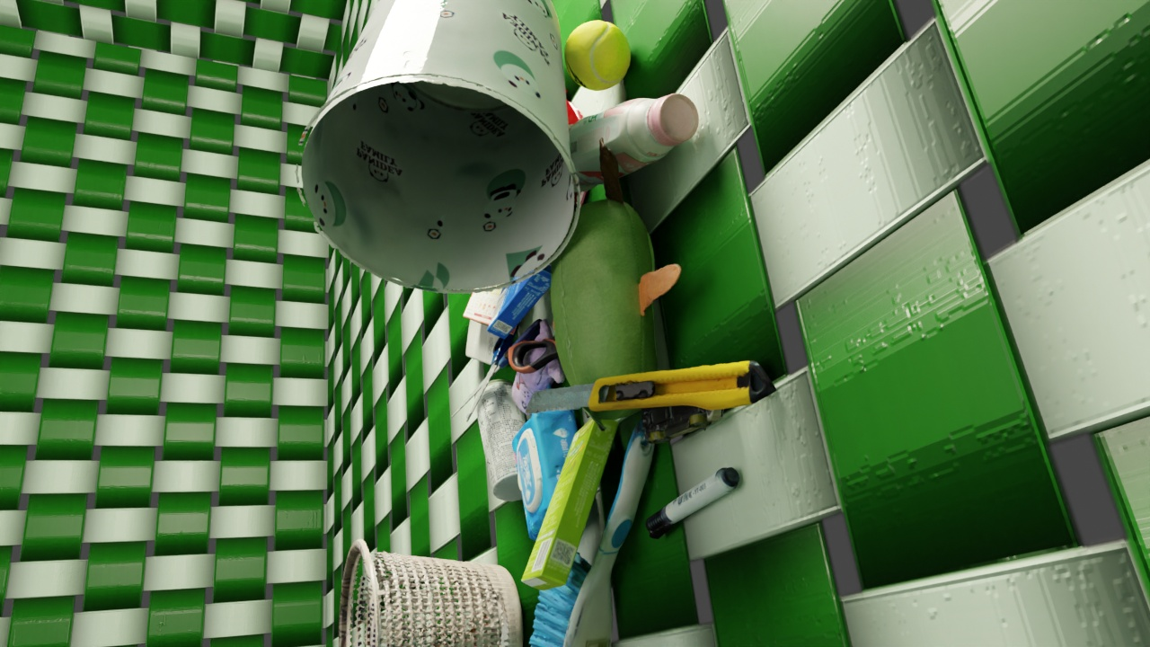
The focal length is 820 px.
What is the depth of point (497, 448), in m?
0.972
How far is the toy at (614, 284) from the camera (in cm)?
73.8
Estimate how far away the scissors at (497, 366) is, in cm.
101.0
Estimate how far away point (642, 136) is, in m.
0.723
